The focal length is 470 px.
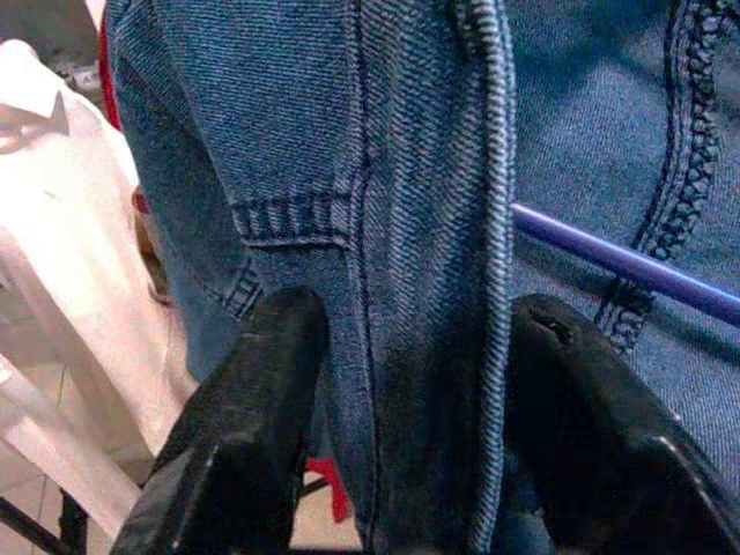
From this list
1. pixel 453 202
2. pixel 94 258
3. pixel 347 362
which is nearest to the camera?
pixel 453 202

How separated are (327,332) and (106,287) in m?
0.441

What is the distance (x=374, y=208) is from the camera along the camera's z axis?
3.30 inches

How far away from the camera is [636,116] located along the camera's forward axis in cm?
11.2

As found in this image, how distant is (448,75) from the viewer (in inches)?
2.68

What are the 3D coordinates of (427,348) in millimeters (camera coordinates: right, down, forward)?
(9, 12, 80)

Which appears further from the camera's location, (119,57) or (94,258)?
(94,258)

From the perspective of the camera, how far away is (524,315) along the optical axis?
8.1 cm

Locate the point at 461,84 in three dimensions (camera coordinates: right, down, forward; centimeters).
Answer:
(1.3, -2.7, 6.7)

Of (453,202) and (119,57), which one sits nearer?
(453,202)

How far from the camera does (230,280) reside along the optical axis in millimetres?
136

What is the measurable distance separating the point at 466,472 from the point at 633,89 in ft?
0.316

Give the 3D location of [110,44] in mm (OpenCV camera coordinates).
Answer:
(-61, -54, 109)

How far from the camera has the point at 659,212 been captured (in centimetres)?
10.9

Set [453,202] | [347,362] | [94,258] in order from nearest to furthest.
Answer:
[453,202], [347,362], [94,258]

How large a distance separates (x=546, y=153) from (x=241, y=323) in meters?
0.097

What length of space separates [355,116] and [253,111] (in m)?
0.026

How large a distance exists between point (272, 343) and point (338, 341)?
2.3 centimetres

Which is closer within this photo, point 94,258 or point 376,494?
point 376,494

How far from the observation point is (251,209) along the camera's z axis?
106 millimetres

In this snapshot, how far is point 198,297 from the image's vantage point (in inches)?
6.04

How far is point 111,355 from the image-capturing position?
0.502 meters

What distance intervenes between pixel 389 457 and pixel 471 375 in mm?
31
